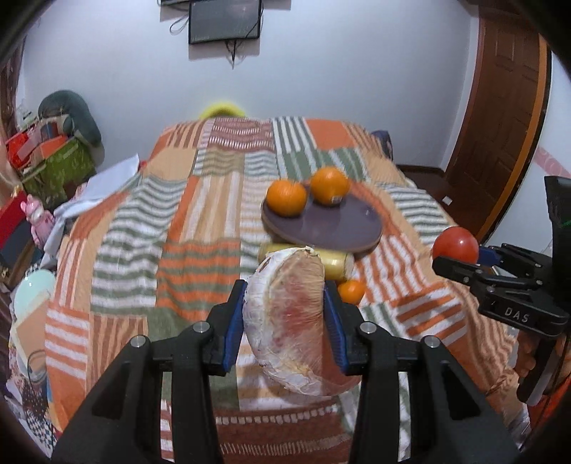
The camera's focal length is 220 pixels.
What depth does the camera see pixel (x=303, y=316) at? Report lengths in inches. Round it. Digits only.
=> 4
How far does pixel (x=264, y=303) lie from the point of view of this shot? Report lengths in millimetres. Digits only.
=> 92
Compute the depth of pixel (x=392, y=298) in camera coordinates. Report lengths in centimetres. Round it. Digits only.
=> 25
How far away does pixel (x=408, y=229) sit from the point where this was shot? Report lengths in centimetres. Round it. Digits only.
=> 34
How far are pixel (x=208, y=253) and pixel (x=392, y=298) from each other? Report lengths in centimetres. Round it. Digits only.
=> 25
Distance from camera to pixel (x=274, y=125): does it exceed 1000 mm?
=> No.
